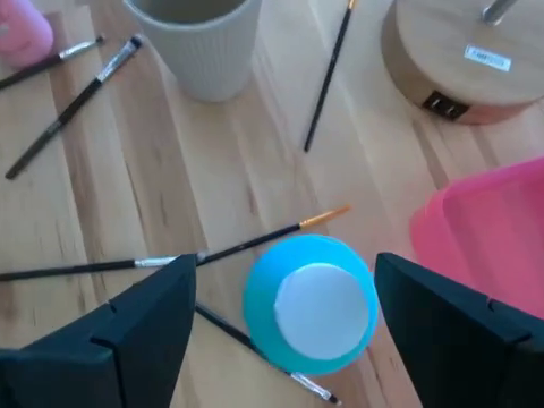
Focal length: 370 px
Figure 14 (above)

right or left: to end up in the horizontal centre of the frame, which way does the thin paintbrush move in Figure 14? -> right
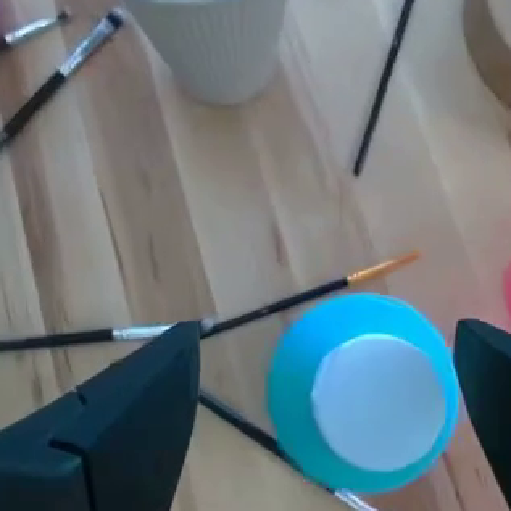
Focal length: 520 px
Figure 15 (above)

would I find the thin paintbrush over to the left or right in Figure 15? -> left
